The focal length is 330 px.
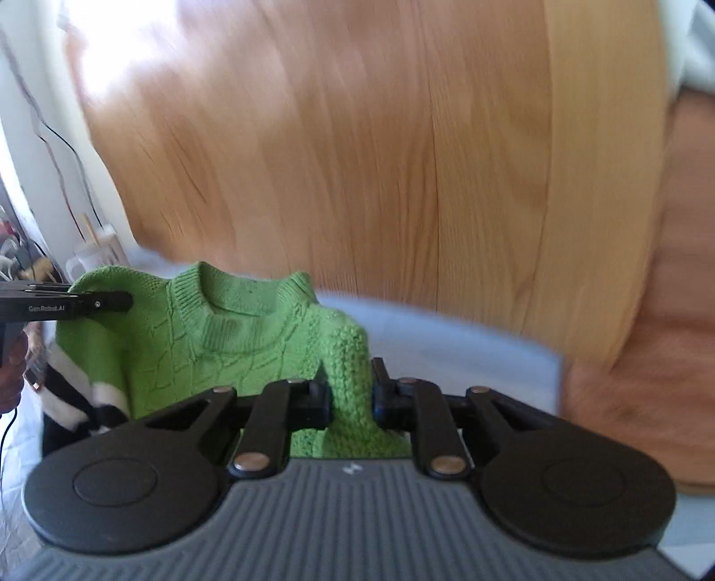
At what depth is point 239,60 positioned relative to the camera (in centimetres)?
24.3

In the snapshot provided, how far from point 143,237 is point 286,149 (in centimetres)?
36.5

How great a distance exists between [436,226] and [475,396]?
18.3cm

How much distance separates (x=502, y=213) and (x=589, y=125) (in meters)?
0.092

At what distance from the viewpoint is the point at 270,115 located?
10.33 inches

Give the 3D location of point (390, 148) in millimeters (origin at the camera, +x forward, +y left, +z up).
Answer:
(234, -26, 106)

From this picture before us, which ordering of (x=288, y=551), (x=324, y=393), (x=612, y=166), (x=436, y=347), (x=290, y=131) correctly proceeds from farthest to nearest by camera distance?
1. (x=436, y=347)
2. (x=290, y=131)
3. (x=612, y=166)
4. (x=324, y=393)
5. (x=288, y=551)

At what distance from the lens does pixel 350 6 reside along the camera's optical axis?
18.2 cm

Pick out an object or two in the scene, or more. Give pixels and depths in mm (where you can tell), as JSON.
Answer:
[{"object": "brown cushion", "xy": [648, 313]}, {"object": "table", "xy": [469, 358], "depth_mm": 309}]

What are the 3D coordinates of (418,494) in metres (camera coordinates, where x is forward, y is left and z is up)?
(0.048, -0.011, -0.035)

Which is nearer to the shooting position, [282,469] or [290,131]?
[282,469]

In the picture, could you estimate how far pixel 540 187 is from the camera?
19.4 cm

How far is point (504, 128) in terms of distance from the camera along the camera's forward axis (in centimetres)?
18.7

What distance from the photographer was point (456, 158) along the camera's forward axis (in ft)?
0.704

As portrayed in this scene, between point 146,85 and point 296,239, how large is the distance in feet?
1.008

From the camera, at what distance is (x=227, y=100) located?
0.894 feet

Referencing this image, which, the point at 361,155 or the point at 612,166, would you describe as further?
the point at 361,155

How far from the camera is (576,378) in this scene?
0.234 meters
